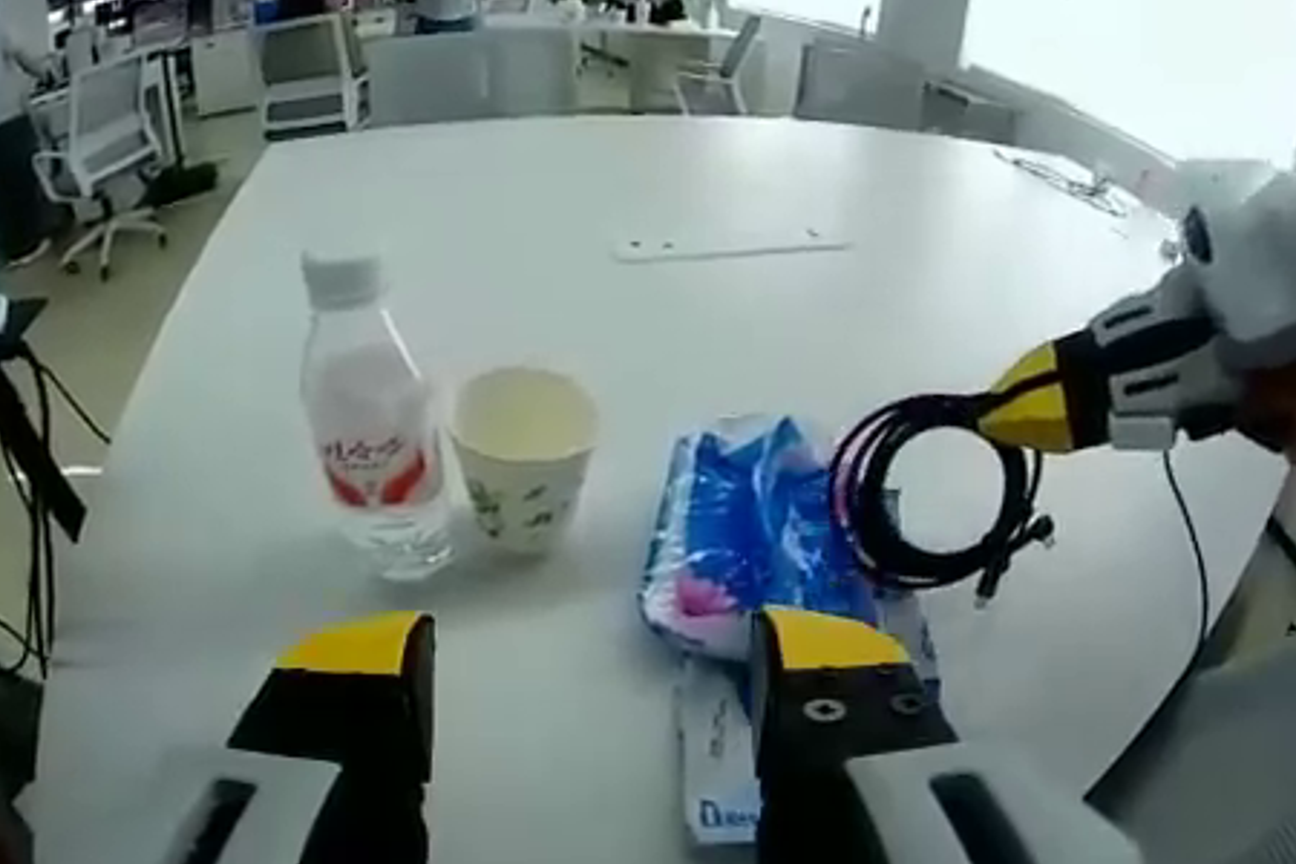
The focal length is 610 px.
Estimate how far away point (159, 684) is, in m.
0.210
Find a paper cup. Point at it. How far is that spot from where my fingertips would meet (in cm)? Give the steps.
Where the fingertips would meet: pixel (583, 587), depth ≈ 12.4 cm
Paper cup: pixel (528, 421), depth ≈ 31.2 cm
Ahead = object depth − fingertip depth = 31.2 − 12.4 = 18.8 cm
Right of the fingertips ≈ -3.2 cm
Down from the fingertips ≈ -1.5 cm
Total distance = √(ahead² + right² + down²) = √(18.8² + (-3.2)² + (-1.5)²) = 19.1 cm
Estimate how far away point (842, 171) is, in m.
0.946
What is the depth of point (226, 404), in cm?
38.6
